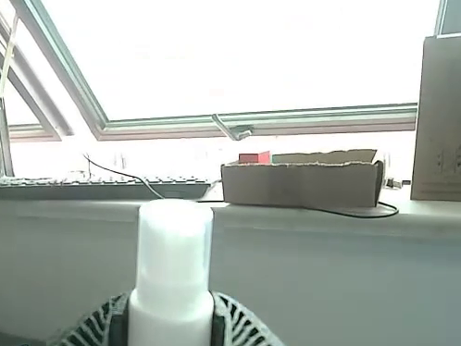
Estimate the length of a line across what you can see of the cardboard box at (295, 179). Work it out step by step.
Actual size ≈ 17.7 cm
Opposite edges: (222, 182), (382, 177)
Apparent size = √((382 - 222)² + (182 - 177)²) = 160 px
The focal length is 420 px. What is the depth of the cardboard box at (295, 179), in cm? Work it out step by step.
Distance from the camera = focal length × actual size / apparent size = 420 × 17.7 / 160 = 46.5 cm
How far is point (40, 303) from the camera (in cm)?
73.6
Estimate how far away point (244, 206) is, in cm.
50.7
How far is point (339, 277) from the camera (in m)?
0.517
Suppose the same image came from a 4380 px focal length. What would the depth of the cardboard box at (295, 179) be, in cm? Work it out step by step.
Distance from the camera = focal length × actual size / apparent size = 4380 × 17.7 / 160 = 484.5 cm
